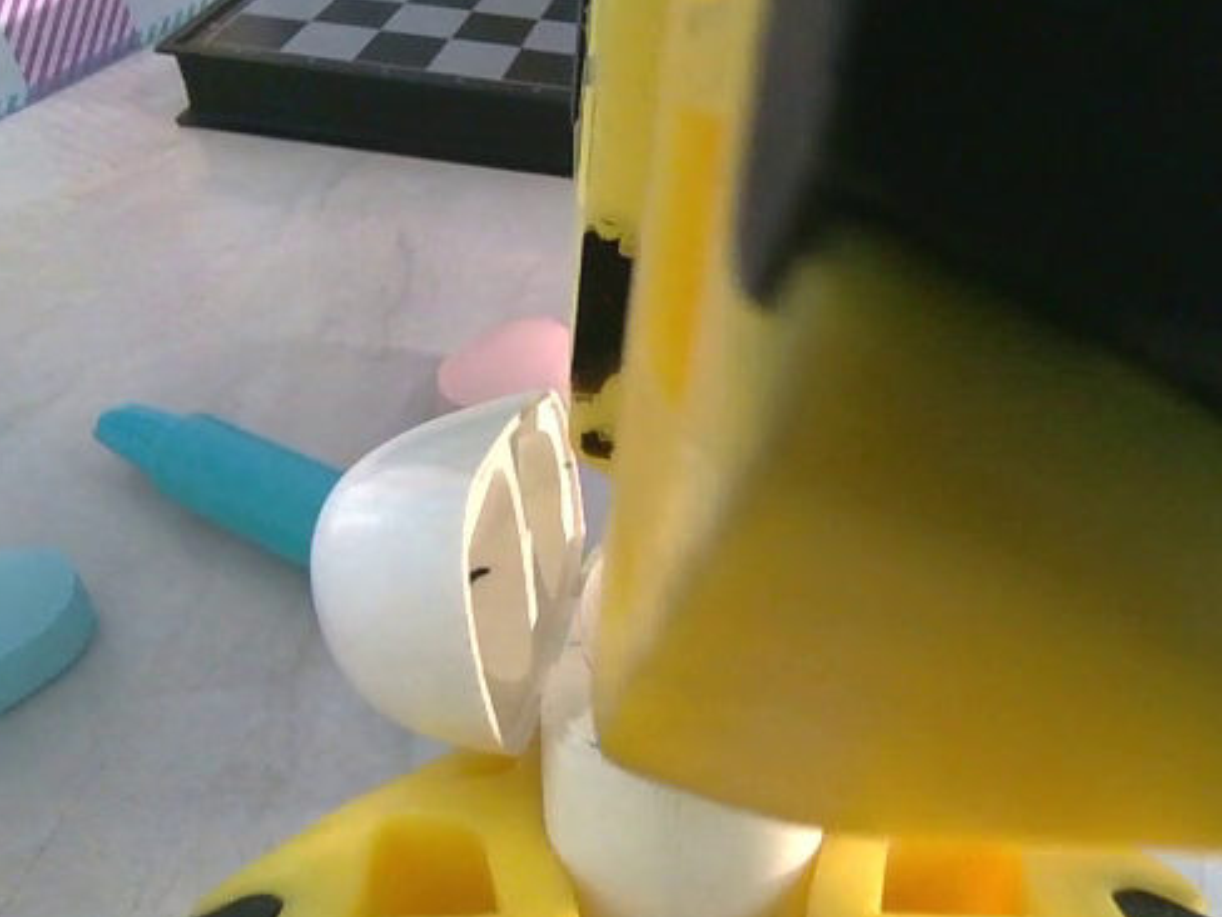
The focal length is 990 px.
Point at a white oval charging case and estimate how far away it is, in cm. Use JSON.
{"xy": [446, 544], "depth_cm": 6.4}
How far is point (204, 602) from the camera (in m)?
0.313
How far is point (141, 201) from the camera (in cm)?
47.4
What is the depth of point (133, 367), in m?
0.389
